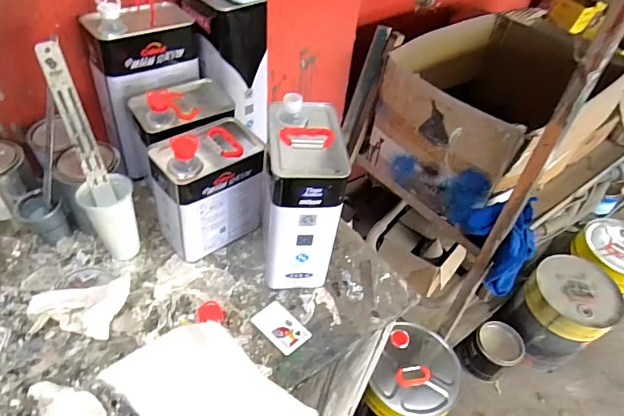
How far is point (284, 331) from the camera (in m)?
0.720
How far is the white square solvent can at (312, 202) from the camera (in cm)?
71.4
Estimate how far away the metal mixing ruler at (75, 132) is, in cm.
70.0
